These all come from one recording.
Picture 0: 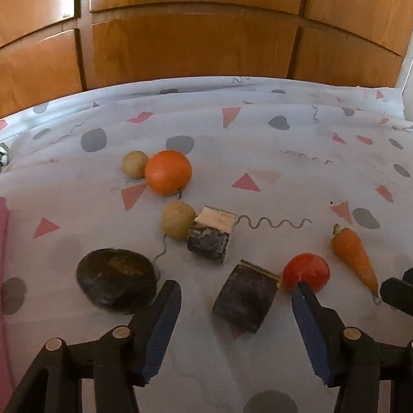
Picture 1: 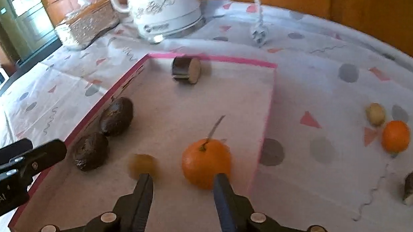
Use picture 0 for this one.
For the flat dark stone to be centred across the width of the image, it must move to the right.
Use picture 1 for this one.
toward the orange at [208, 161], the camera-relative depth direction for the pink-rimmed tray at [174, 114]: closer
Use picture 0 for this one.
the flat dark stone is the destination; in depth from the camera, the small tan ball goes closer
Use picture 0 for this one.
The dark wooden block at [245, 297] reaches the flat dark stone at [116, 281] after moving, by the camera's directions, 3 inches to the left, 0 inches up and 0 inches back.
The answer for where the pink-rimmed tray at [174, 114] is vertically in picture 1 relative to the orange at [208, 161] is up.
